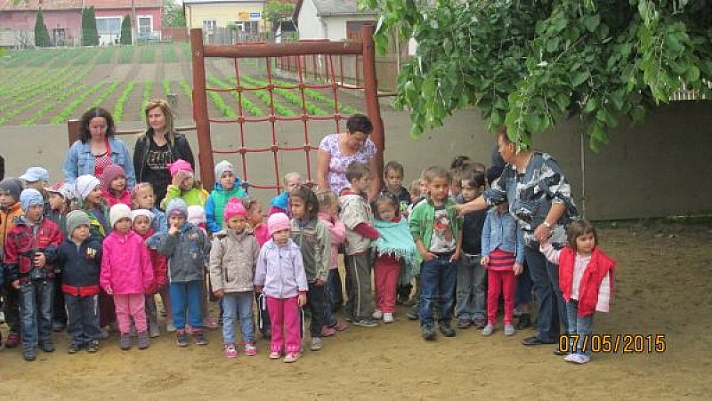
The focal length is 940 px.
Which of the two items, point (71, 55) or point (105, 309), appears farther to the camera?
point (71, 55)

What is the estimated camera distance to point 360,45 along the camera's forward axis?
8.53 m

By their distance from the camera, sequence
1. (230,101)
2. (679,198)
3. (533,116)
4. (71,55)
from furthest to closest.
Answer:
(71,55) > (230,101) > (679,198) > (533,116)

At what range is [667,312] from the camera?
279 inches

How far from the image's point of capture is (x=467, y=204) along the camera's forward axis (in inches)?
258

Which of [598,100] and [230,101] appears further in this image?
[230,101]

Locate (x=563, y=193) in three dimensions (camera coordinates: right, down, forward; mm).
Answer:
(1300, -45, 5891)

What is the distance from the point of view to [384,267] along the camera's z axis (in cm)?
704

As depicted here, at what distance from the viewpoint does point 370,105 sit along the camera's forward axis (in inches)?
333

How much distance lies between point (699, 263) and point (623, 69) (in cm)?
388

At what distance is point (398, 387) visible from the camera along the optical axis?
5.61 metres

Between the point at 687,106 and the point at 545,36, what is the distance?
5.91m

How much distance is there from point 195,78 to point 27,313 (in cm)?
276

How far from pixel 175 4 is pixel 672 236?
57911 millimetres

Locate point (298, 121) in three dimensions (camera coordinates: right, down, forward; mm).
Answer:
(-688, -950, 11289)

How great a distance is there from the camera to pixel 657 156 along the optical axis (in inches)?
444

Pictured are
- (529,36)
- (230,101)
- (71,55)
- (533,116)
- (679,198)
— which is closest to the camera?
(533,116)

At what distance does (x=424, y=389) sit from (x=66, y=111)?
39.0 ft

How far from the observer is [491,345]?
251 inches

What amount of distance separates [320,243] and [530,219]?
143cm

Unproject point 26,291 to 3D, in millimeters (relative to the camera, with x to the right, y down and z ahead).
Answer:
(-2214, 609, 6320)

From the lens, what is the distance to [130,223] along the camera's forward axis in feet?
21.1

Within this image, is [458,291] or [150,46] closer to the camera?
[458,291]
